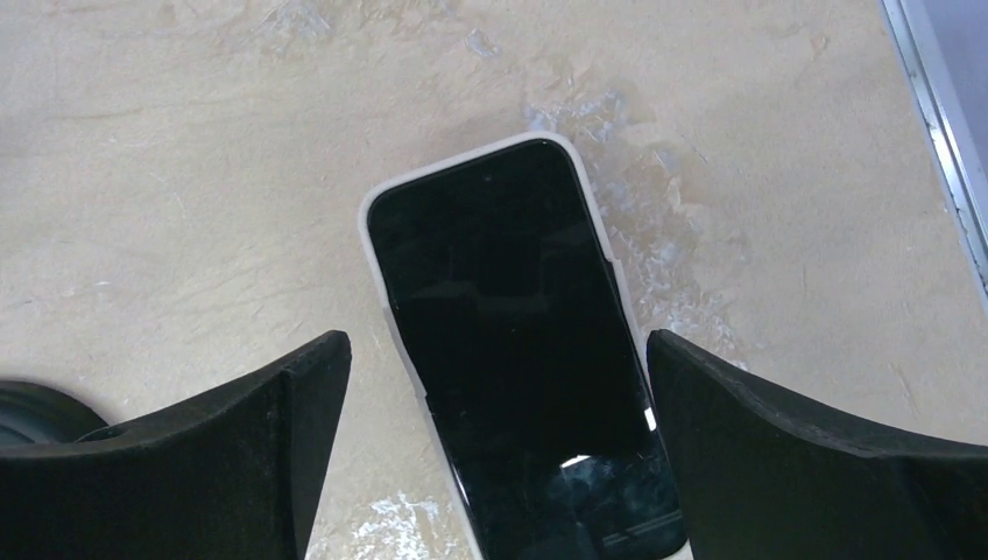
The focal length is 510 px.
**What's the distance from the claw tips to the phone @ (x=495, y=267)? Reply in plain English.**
Something like 0.03 m.

